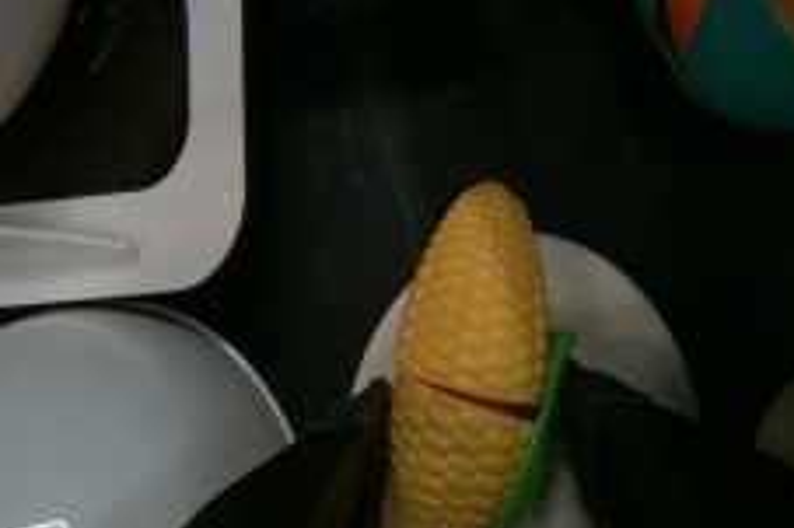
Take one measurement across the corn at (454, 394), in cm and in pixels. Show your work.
Physical size ≈ 3.3 cm
Opposite edges: (397, 388), (536, 404)
Size in pixels = √((536 - 397)² + (404 - 388)²) = 140 px
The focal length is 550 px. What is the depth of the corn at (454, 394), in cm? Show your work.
Distance from the camera = focal length · physical size / size in pixels = 550 · 3.3 / 140 = 13.0 cm
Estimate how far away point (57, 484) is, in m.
0.12
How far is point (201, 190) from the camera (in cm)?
13.9
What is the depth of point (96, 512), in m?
0.12
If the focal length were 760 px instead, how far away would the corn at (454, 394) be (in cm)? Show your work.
Distance from the camera = focal length · physical size / size in pixels = 760 · 3.3 / 140 = 17.9 cm
